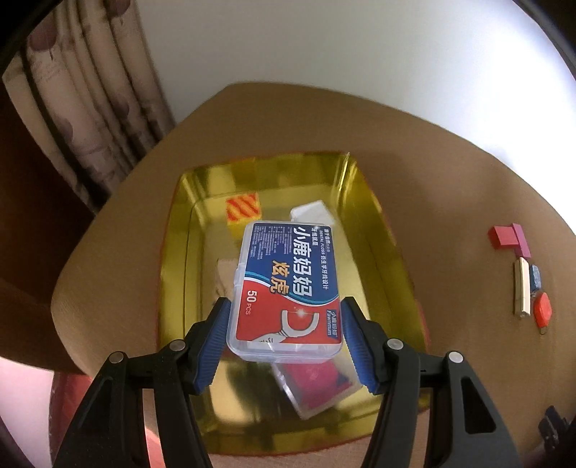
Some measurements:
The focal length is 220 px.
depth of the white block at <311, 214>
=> About 199 mm
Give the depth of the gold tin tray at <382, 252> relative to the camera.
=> About 188 mm
